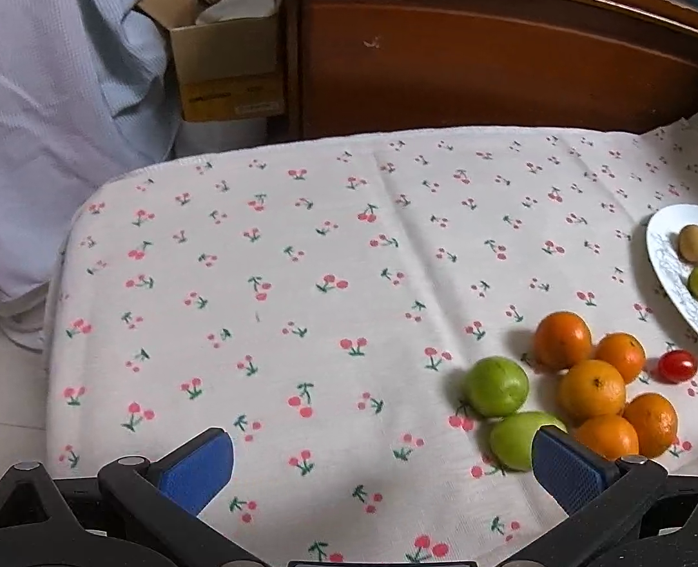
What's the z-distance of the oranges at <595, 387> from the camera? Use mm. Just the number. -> 206
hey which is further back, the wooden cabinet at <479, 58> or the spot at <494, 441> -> wooden cabinet at <479, 58>
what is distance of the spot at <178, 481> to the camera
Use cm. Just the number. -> 10.1
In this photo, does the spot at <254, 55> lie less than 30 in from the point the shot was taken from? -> Yes.
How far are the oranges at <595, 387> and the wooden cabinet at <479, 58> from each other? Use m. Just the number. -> 0.322
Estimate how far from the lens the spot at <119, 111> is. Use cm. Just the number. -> 49.1
